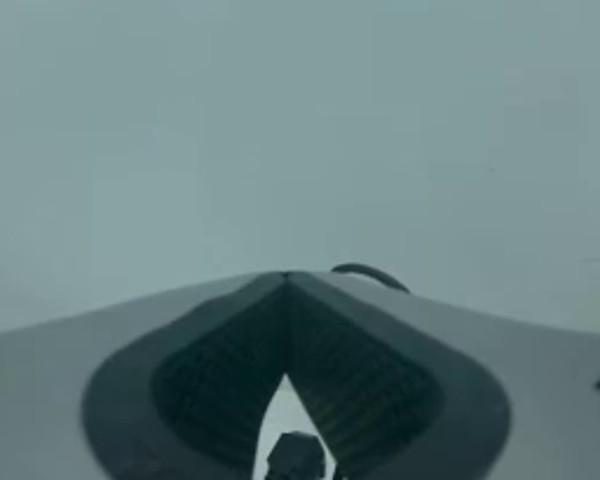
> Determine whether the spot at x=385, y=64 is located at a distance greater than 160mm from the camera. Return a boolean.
true
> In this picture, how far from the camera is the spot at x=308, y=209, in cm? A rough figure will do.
Its depth is about 32cm.
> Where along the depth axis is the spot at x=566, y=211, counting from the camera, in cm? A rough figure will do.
It's 33cm away.
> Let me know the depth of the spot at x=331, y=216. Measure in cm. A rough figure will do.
Approximately 32cm.
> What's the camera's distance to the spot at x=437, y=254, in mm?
330mm, roughly.
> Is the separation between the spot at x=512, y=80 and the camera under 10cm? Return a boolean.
false
